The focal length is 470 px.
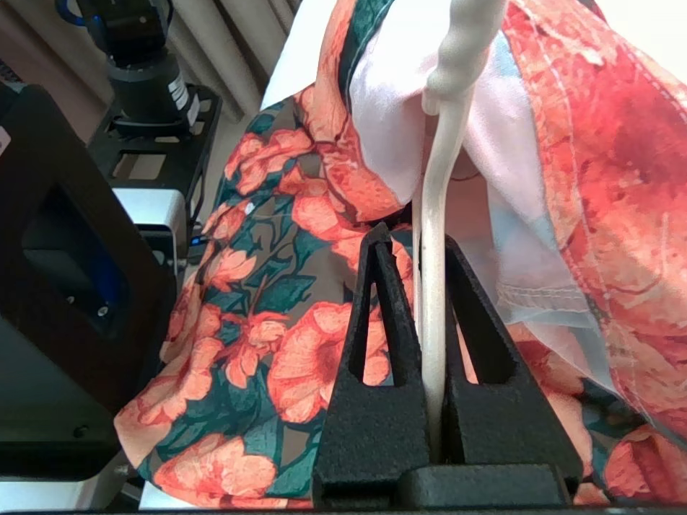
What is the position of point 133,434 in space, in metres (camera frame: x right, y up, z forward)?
(-0.160, -0.136, 0.365)

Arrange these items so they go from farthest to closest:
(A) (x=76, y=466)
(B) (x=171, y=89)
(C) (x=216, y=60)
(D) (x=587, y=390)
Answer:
(C) (x=216, y=60) > (B) (x=171, y=89) > (A) (x=76, y=466) > (D) (x=587, y=390)

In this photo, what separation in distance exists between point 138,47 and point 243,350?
1.381ft

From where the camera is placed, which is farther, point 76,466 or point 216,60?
point 216,60

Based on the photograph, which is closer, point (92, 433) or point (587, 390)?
point (587, 390)

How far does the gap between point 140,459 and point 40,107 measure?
0.250 m

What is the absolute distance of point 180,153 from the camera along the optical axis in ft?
2.030

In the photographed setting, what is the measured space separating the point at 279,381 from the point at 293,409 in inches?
1.13

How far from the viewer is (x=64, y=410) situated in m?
0.380

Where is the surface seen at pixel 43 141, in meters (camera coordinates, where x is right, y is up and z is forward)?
(-0.197, 0.076, 0.318)

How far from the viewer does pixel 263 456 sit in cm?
30.6

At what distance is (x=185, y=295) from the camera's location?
49.5 centimetres

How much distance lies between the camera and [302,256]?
39.6 cm

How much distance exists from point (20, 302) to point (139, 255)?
156 millimetres

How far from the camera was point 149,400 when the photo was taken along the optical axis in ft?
1.288

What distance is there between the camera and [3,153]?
0.287 meters

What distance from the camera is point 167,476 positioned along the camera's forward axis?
0.322 meters

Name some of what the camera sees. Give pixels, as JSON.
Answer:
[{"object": "shirt", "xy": [618, 178]}, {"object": "hanger", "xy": [436, 215]}]
